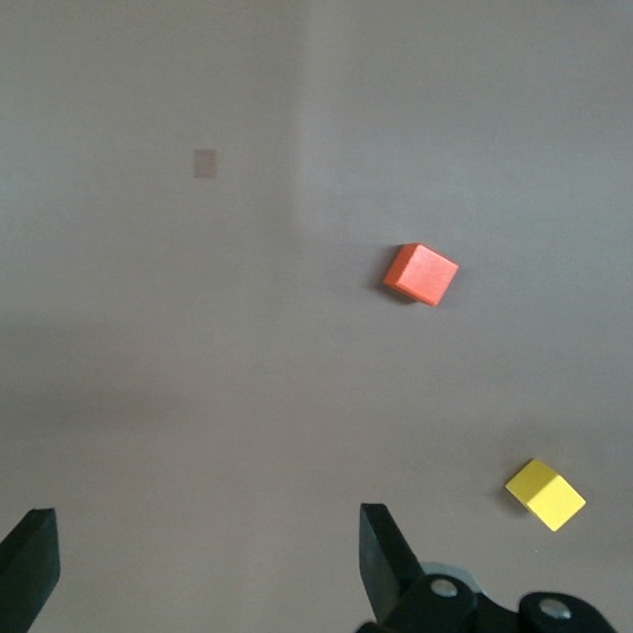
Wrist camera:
How much should the hand move in the plane at right angles to the fingers to point right at the orange cube located at (420,273)? A rough figure will do.
19 centimeters to the right, 8 centimeters up
How far must I push the gripper forward so the fingertips line up with the orange cube located at (420,273)? A rough figure will do.
about 37 centimeters
